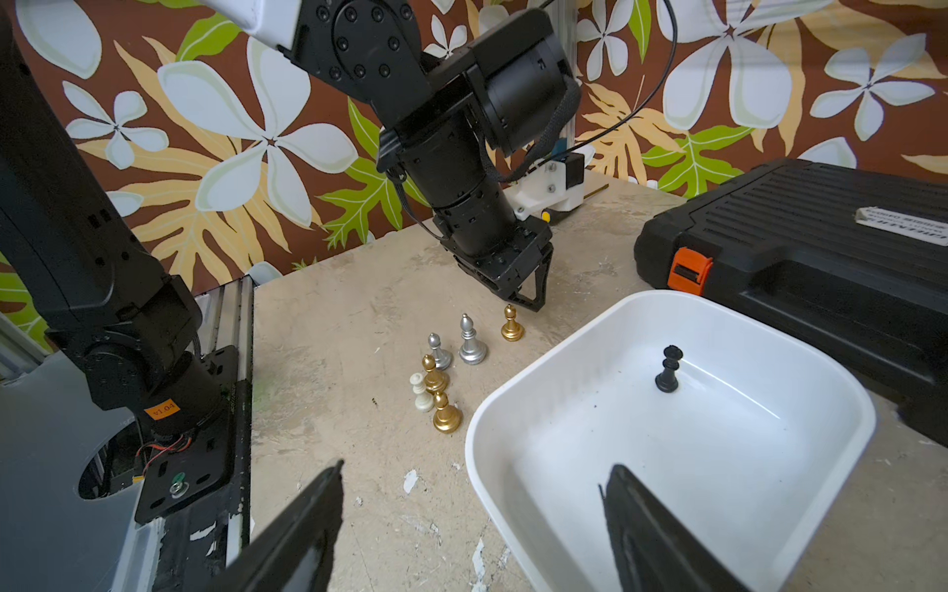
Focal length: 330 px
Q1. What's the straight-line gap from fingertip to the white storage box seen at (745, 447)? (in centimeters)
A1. 26.7 centimetres

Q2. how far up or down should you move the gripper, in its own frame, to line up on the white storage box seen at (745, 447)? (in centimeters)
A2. down 12.2 centimetres

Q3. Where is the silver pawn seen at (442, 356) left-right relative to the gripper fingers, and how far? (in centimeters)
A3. left 3.4 centimetres

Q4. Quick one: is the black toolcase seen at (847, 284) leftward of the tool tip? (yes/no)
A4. no

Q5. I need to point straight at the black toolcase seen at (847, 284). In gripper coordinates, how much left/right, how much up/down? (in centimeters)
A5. right 31.1 centimetres / down 2.9 centimetres

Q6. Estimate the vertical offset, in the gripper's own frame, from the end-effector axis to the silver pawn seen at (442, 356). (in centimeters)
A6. down 13.3 centimetres

